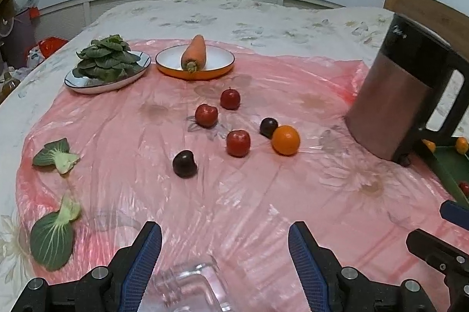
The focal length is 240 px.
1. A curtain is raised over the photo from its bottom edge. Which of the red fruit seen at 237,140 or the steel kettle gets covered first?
the red fruit
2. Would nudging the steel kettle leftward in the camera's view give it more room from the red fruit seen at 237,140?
no
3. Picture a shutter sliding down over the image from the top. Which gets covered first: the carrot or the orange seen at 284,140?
the carrot
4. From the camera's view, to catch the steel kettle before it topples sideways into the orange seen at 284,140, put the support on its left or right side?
left
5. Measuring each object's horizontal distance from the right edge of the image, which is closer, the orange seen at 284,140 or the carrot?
the orange
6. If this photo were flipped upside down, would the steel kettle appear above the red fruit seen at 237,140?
no
